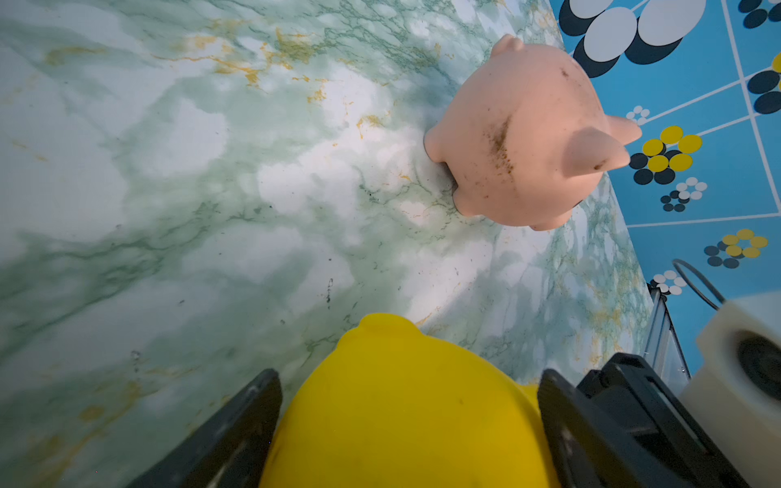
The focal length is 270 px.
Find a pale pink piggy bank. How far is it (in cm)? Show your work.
Position in the image: (527, 141)
Endpoints: (465, 82), (580, 201)
Apparent span = √((580 − 465)² + (201 − 82)²) = 165 px
Physical span ≈ 10.1 cm
Distance from the camera = focal length × physical span / apparent span = 270 × 10.1 / 165 = 16.5 cm
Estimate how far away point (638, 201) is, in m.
0.53
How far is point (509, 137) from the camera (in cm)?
16.0
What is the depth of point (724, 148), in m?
0.43
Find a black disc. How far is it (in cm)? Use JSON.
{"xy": [644, 177], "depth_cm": 51.2}
